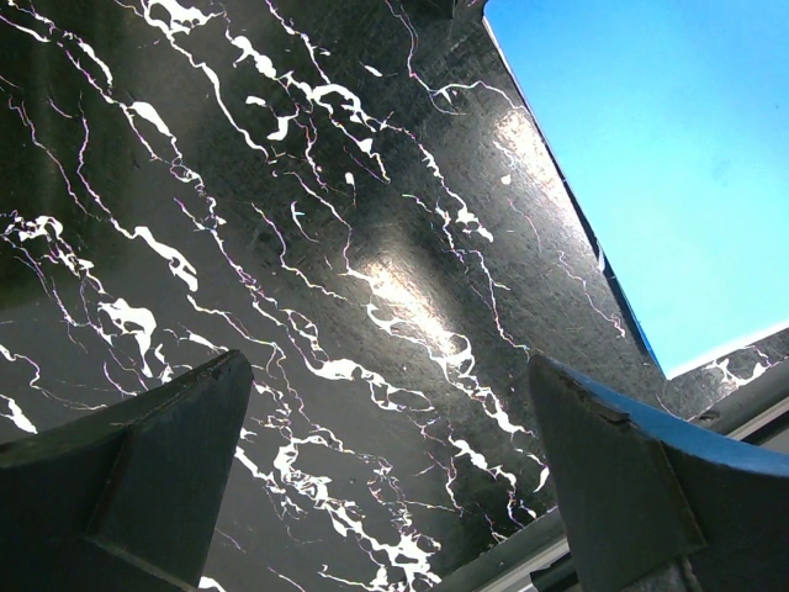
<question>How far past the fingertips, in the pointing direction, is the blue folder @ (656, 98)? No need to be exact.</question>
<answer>6 in</answer>
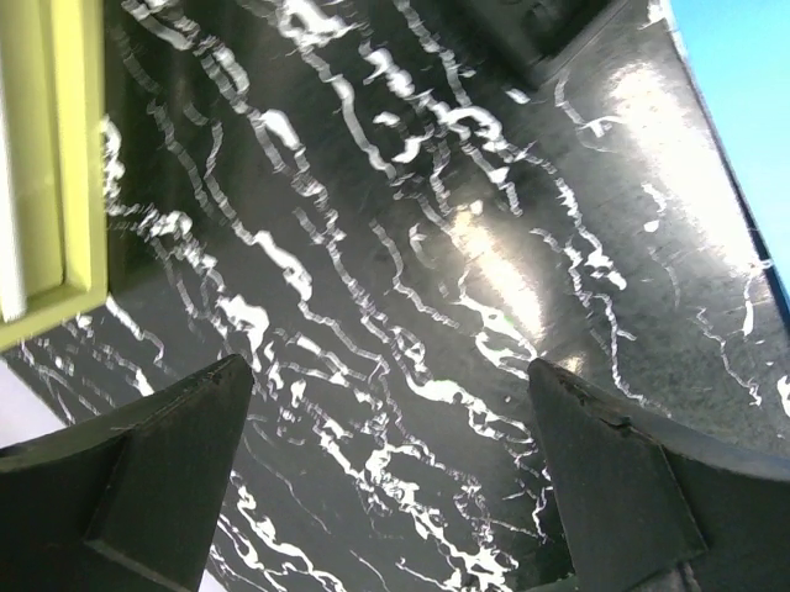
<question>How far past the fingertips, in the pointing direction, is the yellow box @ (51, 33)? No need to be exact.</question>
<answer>8 in</answer>
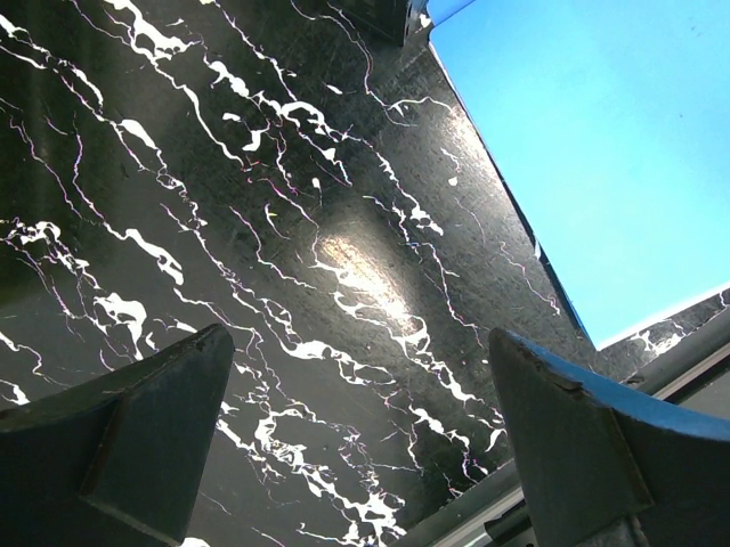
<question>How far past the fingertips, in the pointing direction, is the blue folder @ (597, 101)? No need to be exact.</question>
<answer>7 in</answer>
